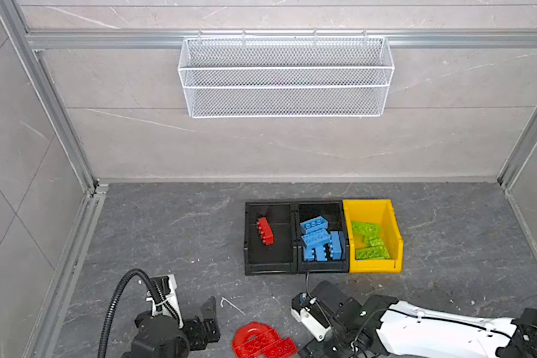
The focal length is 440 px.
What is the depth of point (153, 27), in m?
0.922
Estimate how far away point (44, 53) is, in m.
0.962
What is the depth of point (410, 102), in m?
1.071
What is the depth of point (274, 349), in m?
0.902
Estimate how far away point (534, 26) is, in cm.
93.6
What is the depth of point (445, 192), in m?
1.220
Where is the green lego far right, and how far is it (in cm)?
(367, 232), 109.4 cm
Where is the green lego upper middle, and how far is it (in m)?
(374, 249), 1.055 m
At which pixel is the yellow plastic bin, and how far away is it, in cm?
(374, 234), 110.6 cm
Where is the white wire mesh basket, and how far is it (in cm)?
(212, 84), 95.6 cm
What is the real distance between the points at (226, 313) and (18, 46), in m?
0.722
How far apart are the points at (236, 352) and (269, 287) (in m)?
0.178
